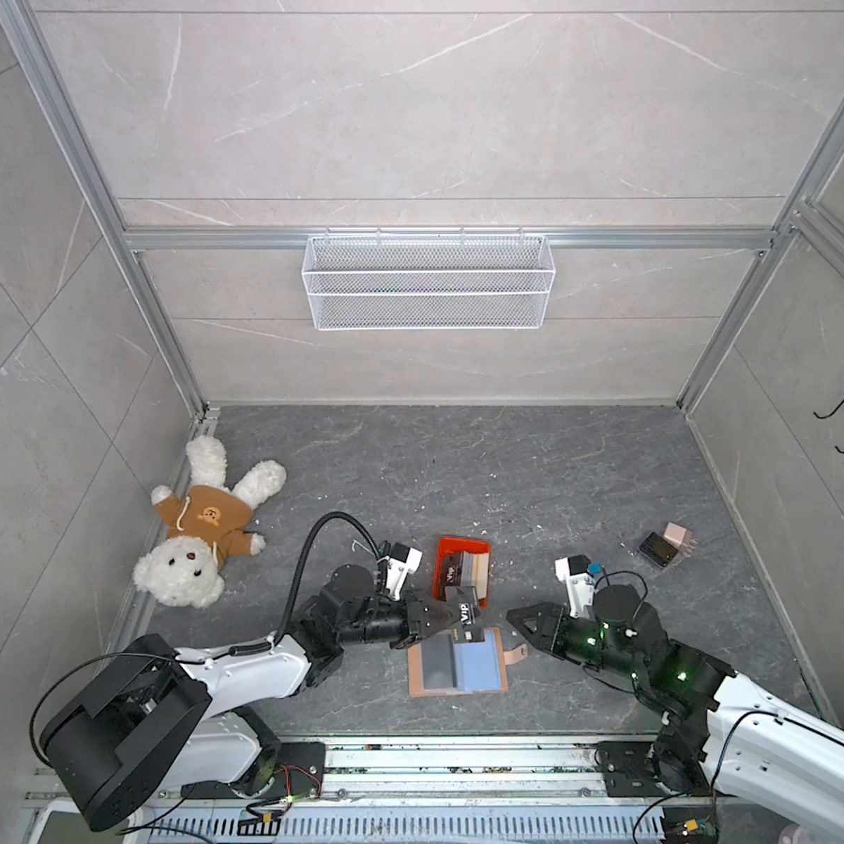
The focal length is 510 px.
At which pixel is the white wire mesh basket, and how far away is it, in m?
(350, 288), 0.903 m
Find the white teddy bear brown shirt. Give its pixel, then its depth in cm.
(209, 521), 93.2 cm
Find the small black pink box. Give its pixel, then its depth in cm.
(662, 548), 96.7 cm
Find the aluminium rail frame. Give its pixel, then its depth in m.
(398, 790), 0.742 m
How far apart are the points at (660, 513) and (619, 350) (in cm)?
36.8
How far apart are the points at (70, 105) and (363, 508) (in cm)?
81.3
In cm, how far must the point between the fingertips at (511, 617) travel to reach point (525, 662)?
11.7
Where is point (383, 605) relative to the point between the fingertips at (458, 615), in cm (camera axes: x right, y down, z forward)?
-11.1, -3.0, -5.1
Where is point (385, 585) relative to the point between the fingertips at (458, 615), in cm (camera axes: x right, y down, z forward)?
-10.9, -5.5, -3.6
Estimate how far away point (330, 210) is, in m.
0.915
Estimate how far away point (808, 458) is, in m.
0.909
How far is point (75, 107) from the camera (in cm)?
78.7
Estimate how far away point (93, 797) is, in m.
0.405
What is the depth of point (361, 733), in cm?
79.6
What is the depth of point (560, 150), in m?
0.835
